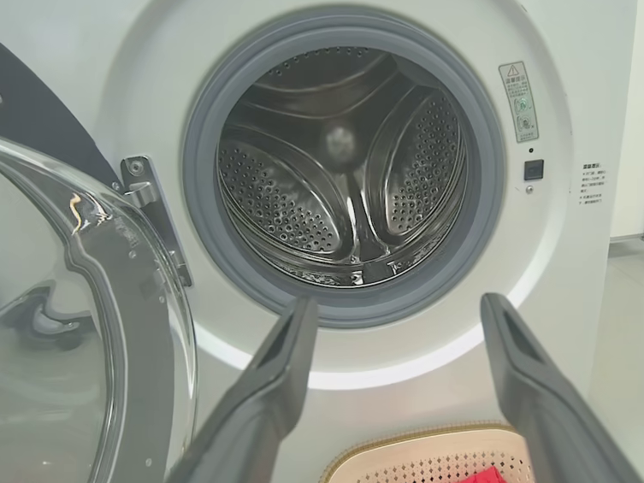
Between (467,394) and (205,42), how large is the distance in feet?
1.551

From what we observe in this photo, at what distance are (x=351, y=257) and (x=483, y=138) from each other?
183 millimetres

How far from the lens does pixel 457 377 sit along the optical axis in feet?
1.603

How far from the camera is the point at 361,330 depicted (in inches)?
18.88

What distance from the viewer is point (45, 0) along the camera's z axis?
33.7cm

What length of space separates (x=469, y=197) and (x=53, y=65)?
371mm

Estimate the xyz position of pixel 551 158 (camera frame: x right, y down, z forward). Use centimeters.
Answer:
(23.0, -8.5, 39.4)

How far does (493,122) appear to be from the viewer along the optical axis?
0.387 metres

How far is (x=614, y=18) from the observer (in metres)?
0.336

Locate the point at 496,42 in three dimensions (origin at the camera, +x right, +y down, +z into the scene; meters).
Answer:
(0.156, -0.180, 0.361)

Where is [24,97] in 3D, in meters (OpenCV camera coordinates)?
(-0.189, -0.092, 0.298)

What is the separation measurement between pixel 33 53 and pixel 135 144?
93mm

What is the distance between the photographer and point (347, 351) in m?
0.484

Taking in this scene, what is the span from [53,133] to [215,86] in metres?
0.127

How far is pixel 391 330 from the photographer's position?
47.7 cm

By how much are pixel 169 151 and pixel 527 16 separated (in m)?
0.336

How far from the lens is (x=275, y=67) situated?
0.378 m

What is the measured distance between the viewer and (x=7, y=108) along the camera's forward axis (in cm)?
28.6
